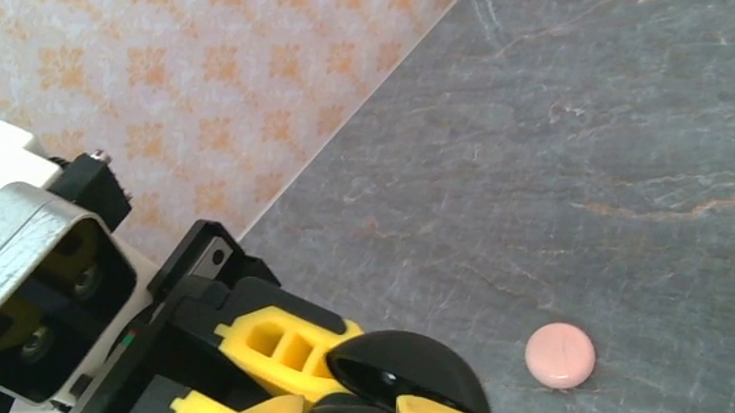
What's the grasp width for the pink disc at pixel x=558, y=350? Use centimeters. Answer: 4.8 centimeters or so.
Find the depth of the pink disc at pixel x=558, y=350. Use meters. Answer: Maybe 0.381 meters.
